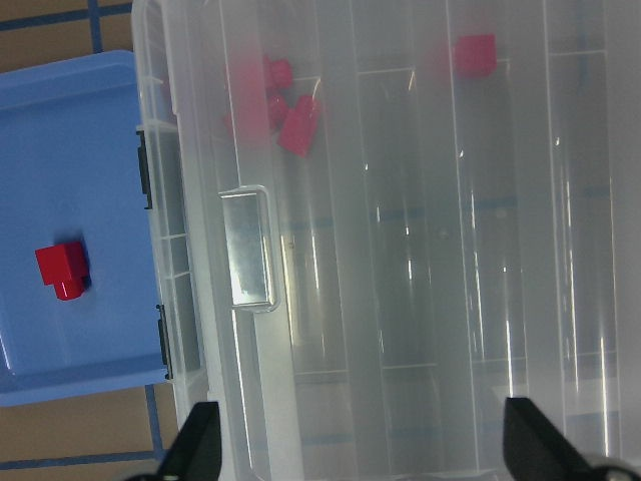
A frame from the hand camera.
* **real distance point (12, 130) to point (26, 120):** 1.9 cm
* **camera-to-point (26, 120) distance:** 47.8 cm
* **lens-to-point (199, 428) distance:** 12.8 cm
* **depth to point (12, 130):** 48.1 cm
* **point (170, 271) or point (48, 378) farther away:** point (48, 378)
* **farther item, point (519, 434) vs point (54, 228):** point (54, 228)
* **point (48, 378) ↔ point (170, 271) distance:** 30.0 cm
